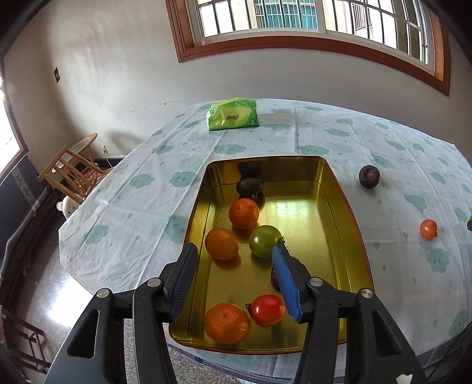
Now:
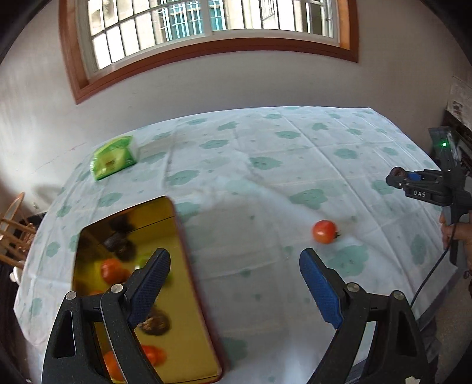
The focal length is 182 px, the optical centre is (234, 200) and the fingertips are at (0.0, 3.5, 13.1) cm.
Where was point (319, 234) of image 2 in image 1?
[426, 229]
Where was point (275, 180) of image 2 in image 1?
[392, 179]
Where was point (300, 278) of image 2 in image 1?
[411, 261]
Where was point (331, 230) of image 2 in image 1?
[434, 229]
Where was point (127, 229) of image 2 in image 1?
[262, 178]
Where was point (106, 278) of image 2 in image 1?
[240, 218]
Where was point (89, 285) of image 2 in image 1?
[201, 225]
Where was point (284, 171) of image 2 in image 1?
[397, 173]
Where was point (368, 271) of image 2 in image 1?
[447, 273]
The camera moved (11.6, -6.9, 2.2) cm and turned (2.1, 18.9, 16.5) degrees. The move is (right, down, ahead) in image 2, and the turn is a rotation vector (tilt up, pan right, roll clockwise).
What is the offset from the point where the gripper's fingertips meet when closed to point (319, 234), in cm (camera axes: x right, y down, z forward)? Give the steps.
Match in image 1: (426, 229)
Lens distortion: too large to triangulate
Estimated depth ≈ 21.4 cm
Right of the camera ≈ 10.9 cm
Down from the camera ≈ 4.3 cm
Offset = (right, down, depth) − fingertips = (10.9, 4.3, 21.4) − (0.0, 3.5, 13.1) = (10.9, 0.8, 8.3) cm
Is that point where the fingertips would close? no
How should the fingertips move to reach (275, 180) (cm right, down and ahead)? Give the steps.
Match in image 1: (392, 179)
Lens distortion: too large to triangulate
Estimated depth ≈ 31.6 cm
Right of the camera ≈ 7.3 cm
Down from the camera ≈ -3.6 cm
Offset = (right, down, depth) − fingertips = (7.3, -3.6, 31.6) − (0.0, 3.5, 13.1) = (7.3, -7.1, 18.5) cm
Is that point where the fingertips would close? no
